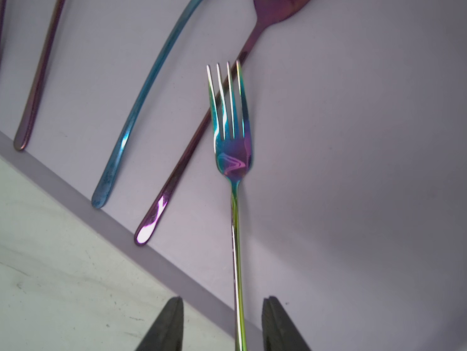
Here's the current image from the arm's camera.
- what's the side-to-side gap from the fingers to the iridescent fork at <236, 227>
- Right by 0.6 cm
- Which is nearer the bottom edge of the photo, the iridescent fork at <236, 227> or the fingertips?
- The fingertips
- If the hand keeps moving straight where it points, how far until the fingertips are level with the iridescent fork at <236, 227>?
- About 5.0 cm
